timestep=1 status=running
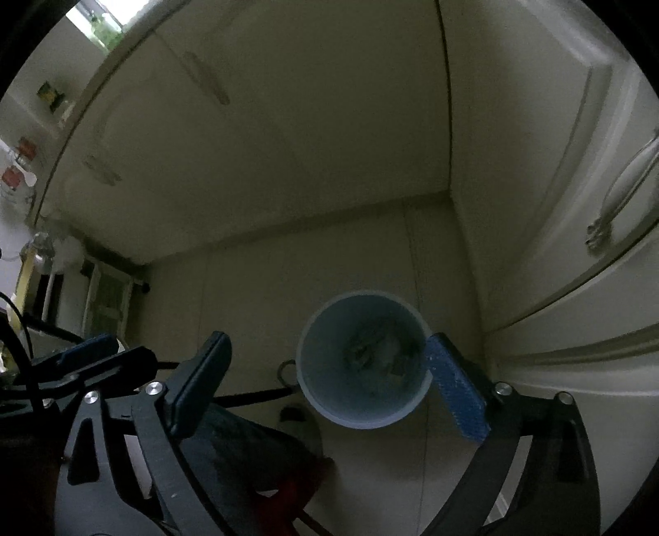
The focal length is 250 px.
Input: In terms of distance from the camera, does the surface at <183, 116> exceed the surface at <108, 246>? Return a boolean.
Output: False
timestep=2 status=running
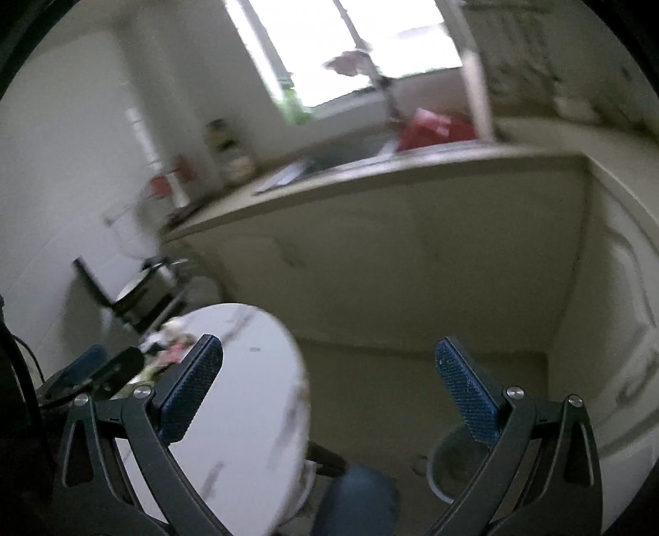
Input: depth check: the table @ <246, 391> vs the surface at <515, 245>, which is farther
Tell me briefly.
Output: It would be the surface at <515, 245>.
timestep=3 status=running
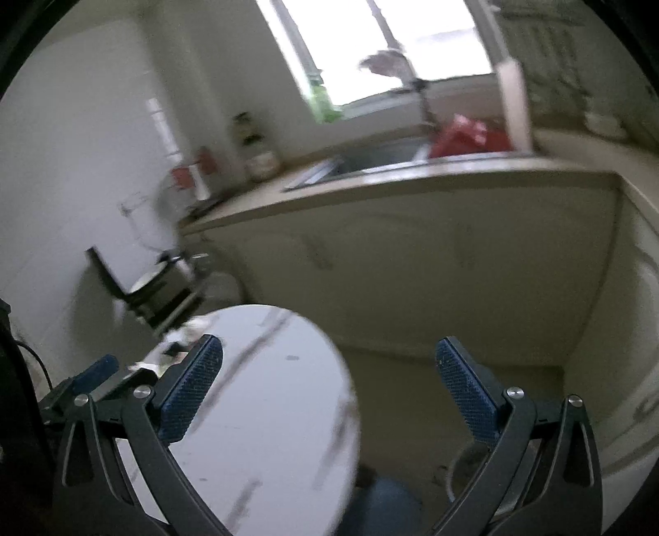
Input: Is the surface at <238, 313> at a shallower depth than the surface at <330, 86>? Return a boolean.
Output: True
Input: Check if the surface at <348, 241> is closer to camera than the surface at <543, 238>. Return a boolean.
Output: False
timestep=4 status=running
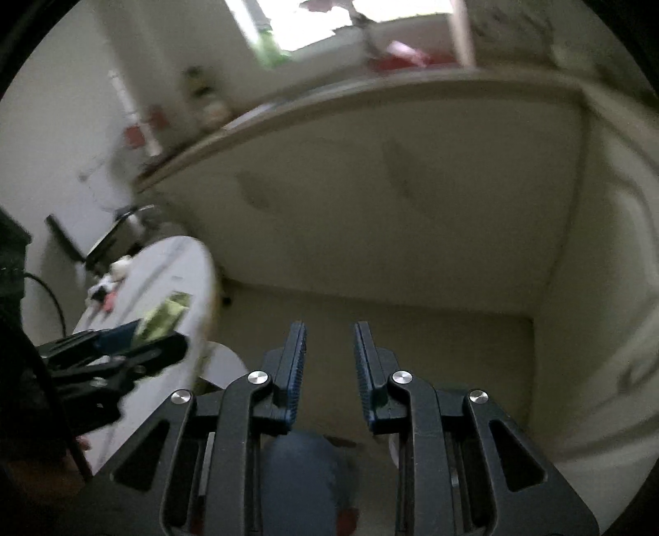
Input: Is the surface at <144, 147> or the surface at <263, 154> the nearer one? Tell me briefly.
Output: The surface at <263, 154> is the nearer one.
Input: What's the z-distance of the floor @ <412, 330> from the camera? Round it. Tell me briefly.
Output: It's roughly 81 cm from the lens.
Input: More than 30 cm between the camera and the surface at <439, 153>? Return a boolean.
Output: True
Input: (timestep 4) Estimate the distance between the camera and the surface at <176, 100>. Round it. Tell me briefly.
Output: 94 cm from the camera.
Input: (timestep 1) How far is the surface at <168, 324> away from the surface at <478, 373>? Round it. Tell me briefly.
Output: Somewhere around 110 cm.
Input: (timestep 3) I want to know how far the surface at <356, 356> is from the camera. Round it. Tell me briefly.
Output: It's about 105 cm away.
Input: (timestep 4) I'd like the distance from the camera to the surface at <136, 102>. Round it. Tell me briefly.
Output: It's 91 cm away.
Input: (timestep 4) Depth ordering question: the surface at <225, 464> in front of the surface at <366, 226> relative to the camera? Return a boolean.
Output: True
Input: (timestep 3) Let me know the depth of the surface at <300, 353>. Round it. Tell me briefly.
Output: 34 cm.
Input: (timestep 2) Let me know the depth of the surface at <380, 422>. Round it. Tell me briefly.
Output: 76 cm from the camera.
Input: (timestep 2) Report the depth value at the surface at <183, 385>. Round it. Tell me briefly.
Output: About 7 cm from the camera.
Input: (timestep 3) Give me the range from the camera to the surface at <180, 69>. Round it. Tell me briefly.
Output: 92 cm.
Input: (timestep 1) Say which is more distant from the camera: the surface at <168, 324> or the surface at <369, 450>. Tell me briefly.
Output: My answer is the surface at <168, 324>.
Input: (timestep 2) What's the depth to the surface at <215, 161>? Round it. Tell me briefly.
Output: Around 120 cm.
